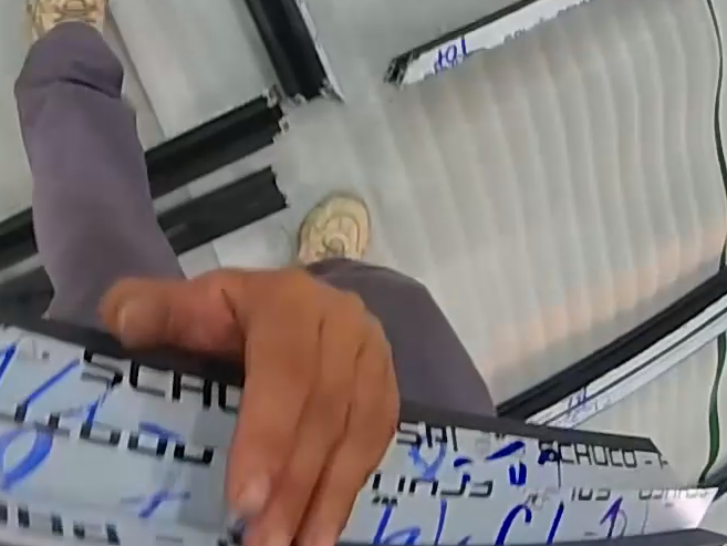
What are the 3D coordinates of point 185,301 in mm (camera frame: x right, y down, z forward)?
(-70, 12, 265)

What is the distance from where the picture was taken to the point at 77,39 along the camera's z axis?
32.58 inches

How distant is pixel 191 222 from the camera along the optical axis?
42.61 inches

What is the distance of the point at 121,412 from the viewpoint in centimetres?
23.9

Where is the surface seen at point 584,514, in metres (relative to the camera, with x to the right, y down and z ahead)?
(0.136, 0.141, 0.368)

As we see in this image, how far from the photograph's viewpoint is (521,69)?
112.5 centimetres

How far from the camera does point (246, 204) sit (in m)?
1.092

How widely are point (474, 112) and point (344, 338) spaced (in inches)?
37.35

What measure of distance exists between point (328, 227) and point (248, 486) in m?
0.942

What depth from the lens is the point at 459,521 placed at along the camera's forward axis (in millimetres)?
312

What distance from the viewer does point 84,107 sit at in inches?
30.57

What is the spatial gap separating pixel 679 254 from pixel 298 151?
93.6 cm

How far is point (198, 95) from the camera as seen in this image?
1013 mm

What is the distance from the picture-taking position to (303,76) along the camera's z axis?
3.299ft

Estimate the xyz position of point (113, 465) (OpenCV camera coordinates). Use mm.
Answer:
(-83, 70, 221)
